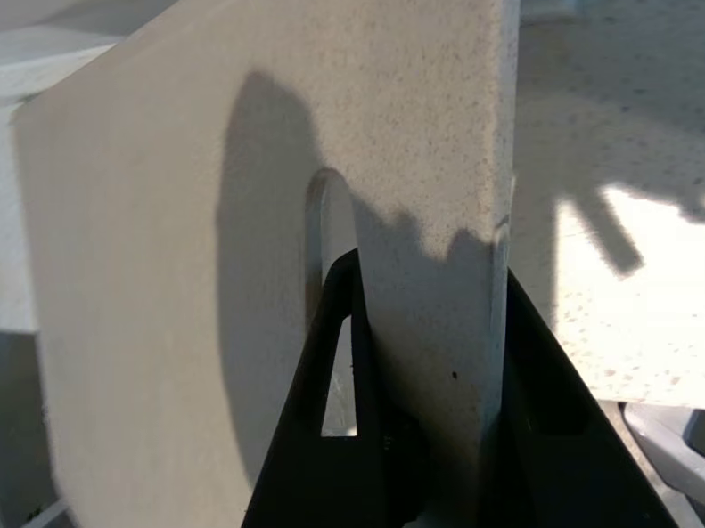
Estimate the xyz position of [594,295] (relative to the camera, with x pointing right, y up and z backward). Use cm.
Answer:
(11.1, -1.4, -26.0)

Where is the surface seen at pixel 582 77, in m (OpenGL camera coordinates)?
(0.097, 0.079, -0.241)

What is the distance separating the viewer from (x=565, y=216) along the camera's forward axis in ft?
0.845

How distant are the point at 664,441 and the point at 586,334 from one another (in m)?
0.776

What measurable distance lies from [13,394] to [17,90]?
0.386m

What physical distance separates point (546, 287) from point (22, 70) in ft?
1.047

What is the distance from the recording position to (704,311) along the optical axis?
9.47 inches

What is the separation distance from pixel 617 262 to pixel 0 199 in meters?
0.417

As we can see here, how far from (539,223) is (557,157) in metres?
0.031

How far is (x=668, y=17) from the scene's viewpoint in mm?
222

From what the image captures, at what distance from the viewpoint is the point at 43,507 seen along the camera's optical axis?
63.4 centimetres

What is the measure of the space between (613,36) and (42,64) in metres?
0.304

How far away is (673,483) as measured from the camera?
90.6 centimetres

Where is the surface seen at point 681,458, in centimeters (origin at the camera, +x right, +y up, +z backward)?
(52.2, -30.8, -88.7)

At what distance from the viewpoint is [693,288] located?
241 millimetres

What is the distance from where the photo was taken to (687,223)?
0.236 meters

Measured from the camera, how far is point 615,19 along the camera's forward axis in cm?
23.0

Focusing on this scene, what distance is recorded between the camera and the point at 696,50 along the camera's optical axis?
0.725 ft
